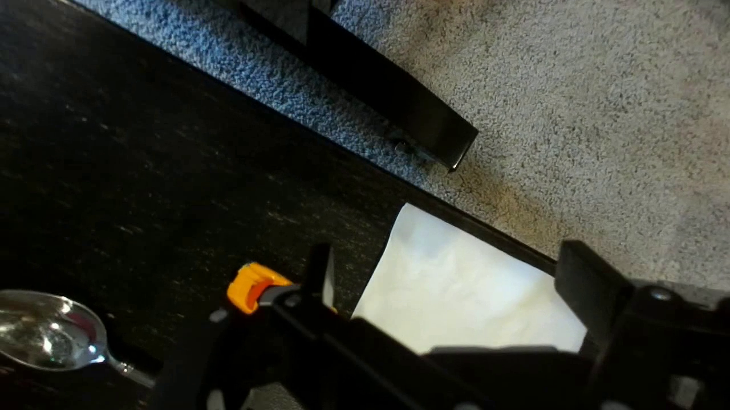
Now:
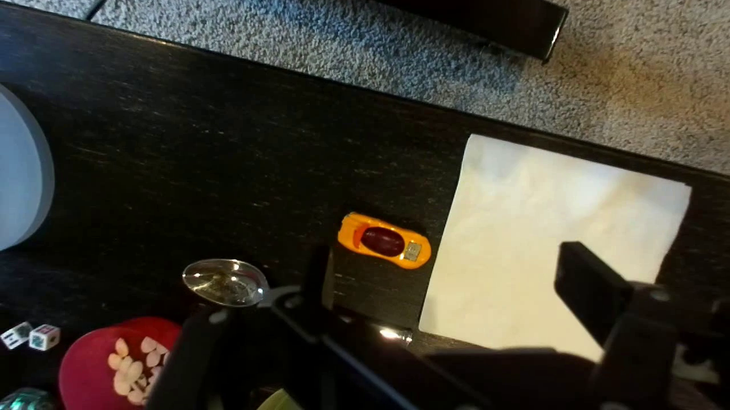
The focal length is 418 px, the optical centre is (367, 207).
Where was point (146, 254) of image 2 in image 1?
out of view
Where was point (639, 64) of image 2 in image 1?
[522, 196]
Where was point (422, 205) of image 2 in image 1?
[338, 270]
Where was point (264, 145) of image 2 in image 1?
[160, 156]
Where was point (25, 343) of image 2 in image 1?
out of view
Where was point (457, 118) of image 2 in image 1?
[394, 183]
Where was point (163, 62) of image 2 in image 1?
[52, 20]
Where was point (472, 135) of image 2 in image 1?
[406, 204]
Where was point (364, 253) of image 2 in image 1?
hidden
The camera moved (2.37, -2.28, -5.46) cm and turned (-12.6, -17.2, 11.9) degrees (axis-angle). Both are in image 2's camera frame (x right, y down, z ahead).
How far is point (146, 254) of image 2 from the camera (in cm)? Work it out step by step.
Match in image 1: out of view, so can't triangulate
Estimated depth ≈ 36.4 cm
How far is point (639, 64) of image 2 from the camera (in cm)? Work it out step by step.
Match in image 1: (522, 196)
Lens distortion: small
With the camera's turn undone = (522, 196) rotated by (12.6, 17.2, -11.9) degrees = (681, 36)
Parallax in x = 681 - 639 = 42 px
Pixels from centre = 681 - 367 = 314 px
Depth = (focal length * move right - pixels from centre * move ahead) / parallax = (418 * 2.37 - 314 * (-5.46)) / 42 = (990.66 - (-1714.44)) / 42 = 2705.1 / 42 = 64.4 cm
